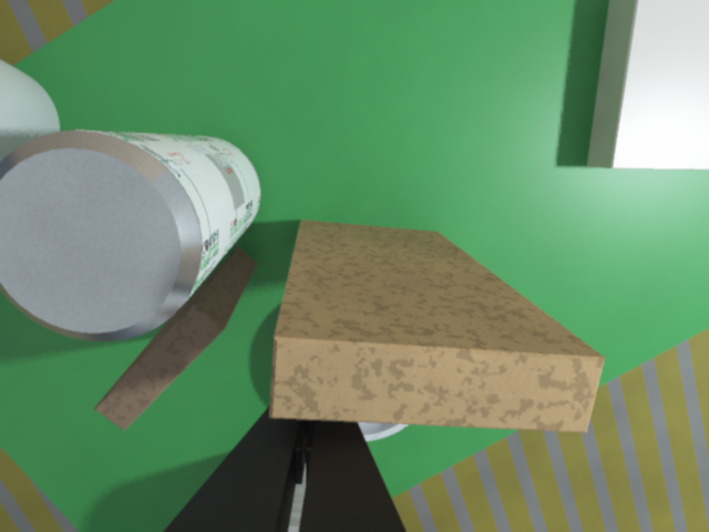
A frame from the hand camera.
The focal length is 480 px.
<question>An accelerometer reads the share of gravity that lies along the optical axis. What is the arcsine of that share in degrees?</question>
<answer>75</answer>
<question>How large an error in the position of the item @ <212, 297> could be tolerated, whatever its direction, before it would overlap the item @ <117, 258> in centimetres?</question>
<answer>0.6</answer>
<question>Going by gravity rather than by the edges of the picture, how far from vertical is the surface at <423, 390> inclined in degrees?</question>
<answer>90</answer>
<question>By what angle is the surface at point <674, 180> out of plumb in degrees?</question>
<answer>90</answer>
